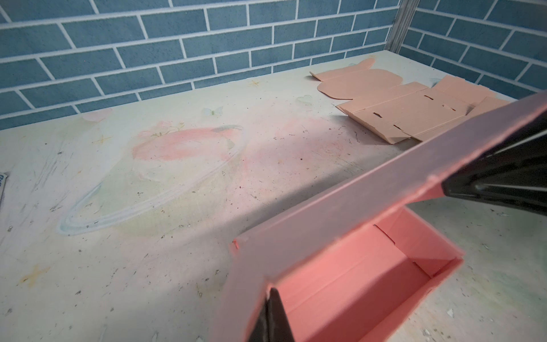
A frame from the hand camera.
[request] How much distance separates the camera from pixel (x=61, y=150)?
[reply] 0.322 m
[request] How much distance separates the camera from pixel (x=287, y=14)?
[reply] 0.464 m
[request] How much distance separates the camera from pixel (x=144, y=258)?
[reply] 0.203 m
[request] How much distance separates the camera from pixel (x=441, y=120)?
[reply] 0.352 m
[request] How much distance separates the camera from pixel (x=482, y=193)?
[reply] 0.112 m
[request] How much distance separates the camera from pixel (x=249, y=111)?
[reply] 0.386 m
